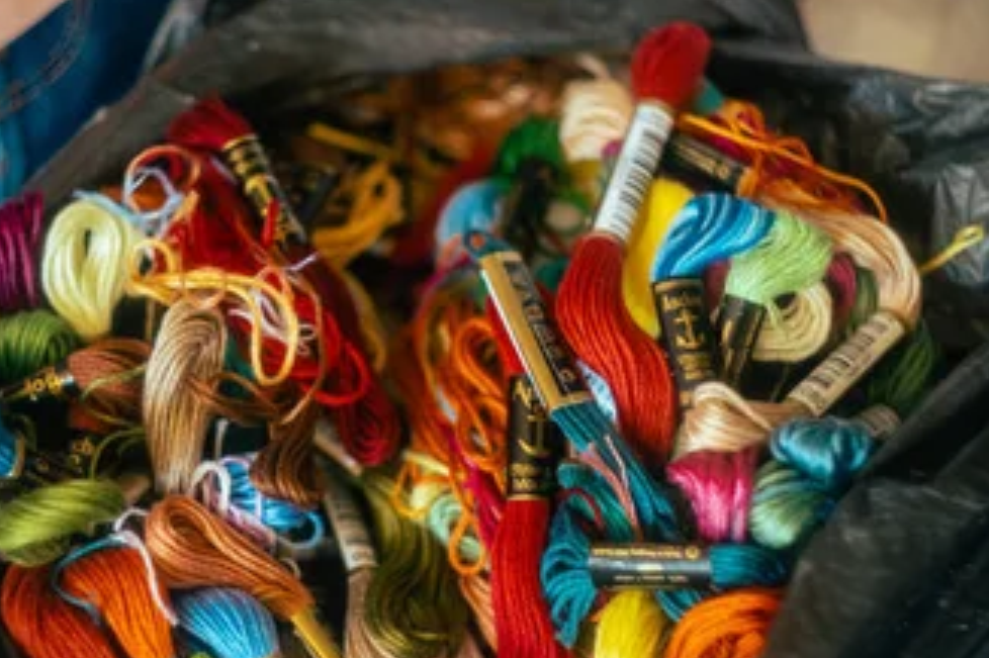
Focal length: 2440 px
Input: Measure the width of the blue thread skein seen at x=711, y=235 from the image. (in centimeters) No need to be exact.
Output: 2 cm
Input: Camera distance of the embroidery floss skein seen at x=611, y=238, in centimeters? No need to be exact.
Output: 84 cm
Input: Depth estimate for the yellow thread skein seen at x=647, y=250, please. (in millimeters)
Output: 847 mm
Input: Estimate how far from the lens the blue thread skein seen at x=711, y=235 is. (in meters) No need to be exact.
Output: 0.82 m
